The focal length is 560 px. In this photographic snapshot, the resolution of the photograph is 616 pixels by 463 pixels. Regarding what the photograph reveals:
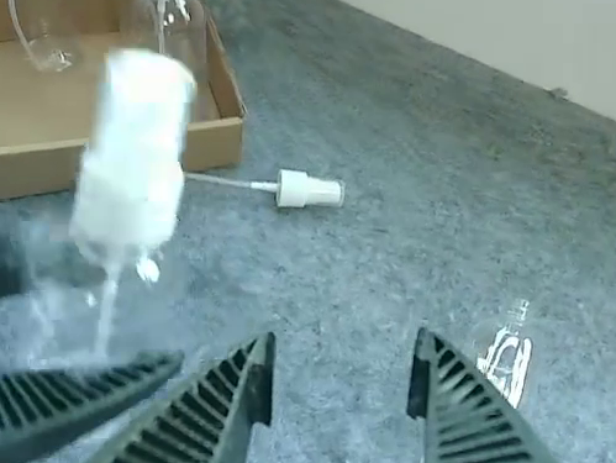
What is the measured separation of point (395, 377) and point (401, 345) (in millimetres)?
19

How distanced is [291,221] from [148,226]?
21.0cm

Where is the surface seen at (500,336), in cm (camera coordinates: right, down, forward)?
(11.2, 6.1, 32.0)

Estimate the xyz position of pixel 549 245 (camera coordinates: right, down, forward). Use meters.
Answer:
(0.159, 0.009, 0.364)

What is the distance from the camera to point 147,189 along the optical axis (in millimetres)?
130

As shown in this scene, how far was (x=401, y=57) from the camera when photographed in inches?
17.92

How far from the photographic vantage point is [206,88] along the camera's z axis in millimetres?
398

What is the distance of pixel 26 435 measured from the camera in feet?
0.420

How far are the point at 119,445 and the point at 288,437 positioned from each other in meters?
0.196

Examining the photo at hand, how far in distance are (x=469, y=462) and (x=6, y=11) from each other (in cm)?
41.2

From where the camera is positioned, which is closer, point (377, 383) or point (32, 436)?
point (32, 436)

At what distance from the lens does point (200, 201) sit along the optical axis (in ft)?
1.132

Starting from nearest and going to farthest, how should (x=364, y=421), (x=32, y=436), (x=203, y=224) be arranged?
1. (x=32, y=436)
2. (x=364, y=421)
3. (x=203, y=224)

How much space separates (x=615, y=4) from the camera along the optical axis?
391mm

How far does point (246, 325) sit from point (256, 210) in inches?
3.08

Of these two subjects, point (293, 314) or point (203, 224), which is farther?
point (203, 224)

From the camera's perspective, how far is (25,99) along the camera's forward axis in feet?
1.214

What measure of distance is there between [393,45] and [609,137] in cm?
18.6

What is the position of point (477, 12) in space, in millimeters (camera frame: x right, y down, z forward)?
(134, -173, 442)

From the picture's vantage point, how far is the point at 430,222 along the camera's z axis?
36.1 cm

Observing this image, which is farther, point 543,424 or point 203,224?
point 203,224

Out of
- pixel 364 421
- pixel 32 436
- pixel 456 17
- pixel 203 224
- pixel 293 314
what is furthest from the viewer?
pixel 456 17

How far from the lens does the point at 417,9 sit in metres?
0.463
